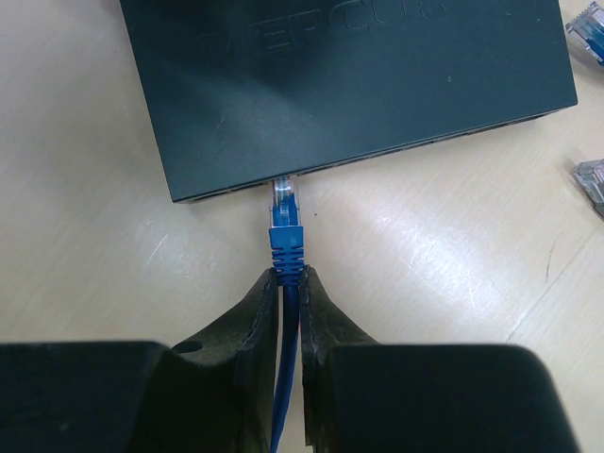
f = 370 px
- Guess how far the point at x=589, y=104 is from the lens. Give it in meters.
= 0.17
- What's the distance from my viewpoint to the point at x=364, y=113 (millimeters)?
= 141
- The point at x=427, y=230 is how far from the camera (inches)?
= 7
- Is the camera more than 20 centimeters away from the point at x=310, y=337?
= no
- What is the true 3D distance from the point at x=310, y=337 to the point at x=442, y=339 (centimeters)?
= 11
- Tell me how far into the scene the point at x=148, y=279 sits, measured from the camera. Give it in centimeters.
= 16
